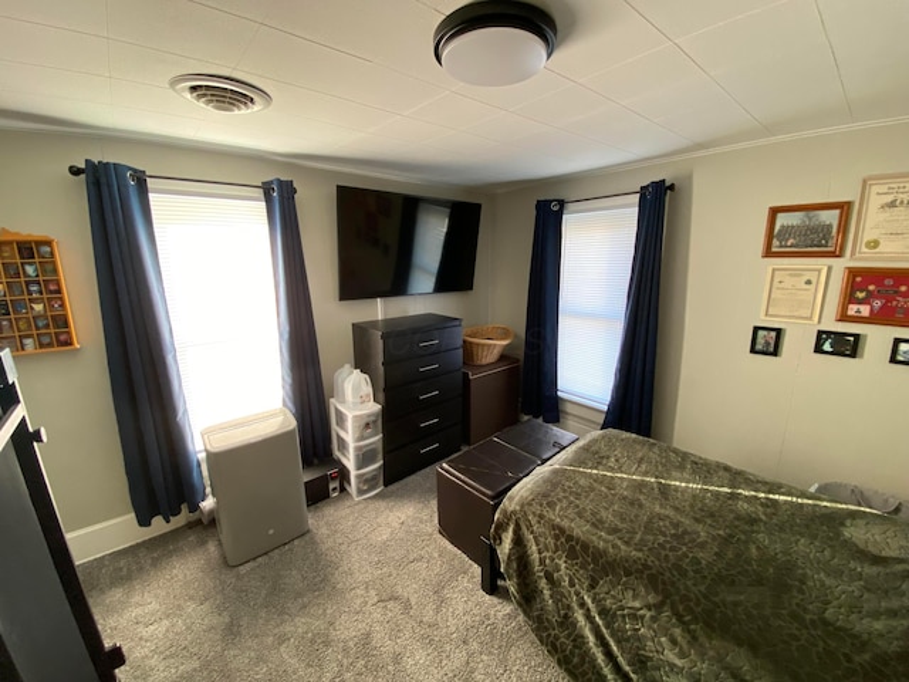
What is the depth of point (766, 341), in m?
2.094
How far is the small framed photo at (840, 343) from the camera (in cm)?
187.9
